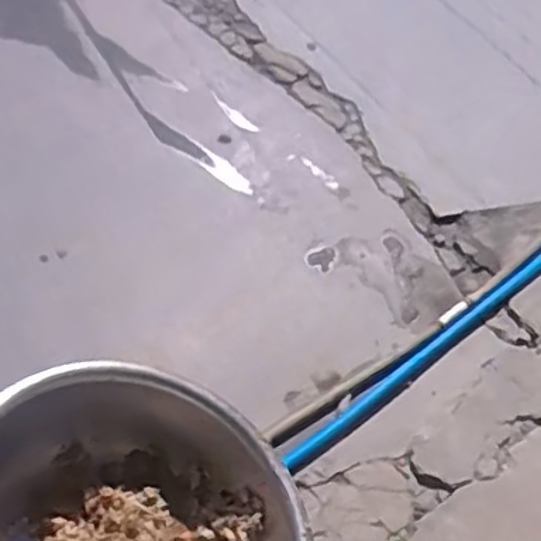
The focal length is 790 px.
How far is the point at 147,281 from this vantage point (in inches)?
74.44

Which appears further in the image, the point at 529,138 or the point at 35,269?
the point at 529,138

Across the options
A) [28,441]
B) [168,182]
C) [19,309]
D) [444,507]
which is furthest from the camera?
[168,182]

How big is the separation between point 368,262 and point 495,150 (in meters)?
0.51

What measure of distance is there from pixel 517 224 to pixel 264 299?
65.8 cm

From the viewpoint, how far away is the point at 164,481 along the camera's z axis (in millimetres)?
738

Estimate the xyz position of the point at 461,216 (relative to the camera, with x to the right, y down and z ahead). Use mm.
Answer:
(473, -130, 2049)

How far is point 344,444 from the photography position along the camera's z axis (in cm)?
166.1

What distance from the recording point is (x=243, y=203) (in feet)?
6.71

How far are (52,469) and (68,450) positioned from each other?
2.4 cm

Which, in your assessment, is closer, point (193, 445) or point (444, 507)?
point (193, 445)

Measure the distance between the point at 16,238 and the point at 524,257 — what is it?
1.24 metres

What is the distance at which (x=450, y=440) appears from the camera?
5.515 ft

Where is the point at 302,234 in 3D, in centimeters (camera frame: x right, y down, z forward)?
(7.7, -8.7, 200.4)

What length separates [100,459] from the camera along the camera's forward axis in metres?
0.72

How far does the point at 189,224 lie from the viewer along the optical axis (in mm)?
1995

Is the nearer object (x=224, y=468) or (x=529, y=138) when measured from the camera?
(x=224, y=468)

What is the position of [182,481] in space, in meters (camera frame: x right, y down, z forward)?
(-0.084, 0.202, 0.740)

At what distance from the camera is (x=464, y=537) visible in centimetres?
154.5

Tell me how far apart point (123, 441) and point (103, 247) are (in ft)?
4.17

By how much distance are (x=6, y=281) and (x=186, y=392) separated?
131.4 cm

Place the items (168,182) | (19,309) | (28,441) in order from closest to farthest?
(28,441)
(19,309)
(168,182)

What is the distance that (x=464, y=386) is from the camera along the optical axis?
1758mm
